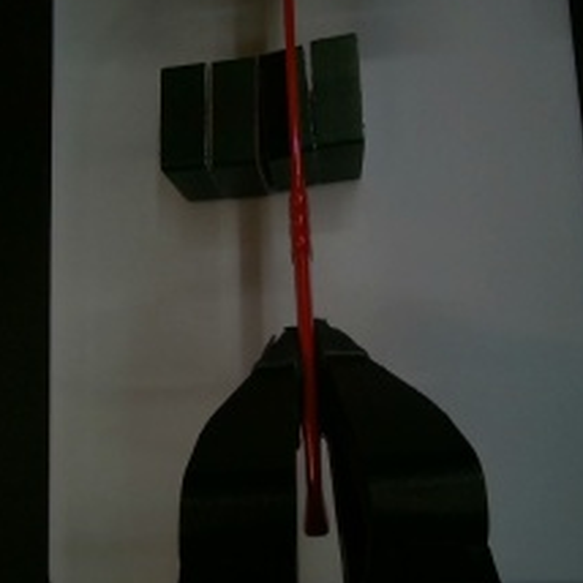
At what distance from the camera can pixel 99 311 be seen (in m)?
0.192

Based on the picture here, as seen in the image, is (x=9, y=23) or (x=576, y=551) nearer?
(x=576, y=551)

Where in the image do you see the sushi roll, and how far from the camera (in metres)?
(211, 121), 0.162 metres

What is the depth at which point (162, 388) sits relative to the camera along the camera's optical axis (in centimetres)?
18.7

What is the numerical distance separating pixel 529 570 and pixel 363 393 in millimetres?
127

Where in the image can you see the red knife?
[301,257]

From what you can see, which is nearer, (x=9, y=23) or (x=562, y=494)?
(x=562, y=494)

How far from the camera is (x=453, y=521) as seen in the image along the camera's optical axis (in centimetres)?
7.1

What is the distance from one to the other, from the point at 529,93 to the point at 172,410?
0.605 feet

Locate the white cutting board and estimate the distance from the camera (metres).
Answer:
(456, 311), 0.178 metres

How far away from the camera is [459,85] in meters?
0.185

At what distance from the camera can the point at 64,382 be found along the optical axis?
0.191 m

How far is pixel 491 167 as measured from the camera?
0.594 ft

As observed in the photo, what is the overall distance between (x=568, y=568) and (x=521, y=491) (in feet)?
0.092

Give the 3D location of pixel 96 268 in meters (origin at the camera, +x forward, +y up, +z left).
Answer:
(0.193, 0.008, 0.089)

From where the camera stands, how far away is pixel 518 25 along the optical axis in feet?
0.607

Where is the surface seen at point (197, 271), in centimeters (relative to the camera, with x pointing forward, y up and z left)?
(18.9, 0.7, 4.2)

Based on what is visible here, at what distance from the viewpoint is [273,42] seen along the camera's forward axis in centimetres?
19.6

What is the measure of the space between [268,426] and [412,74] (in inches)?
5.81
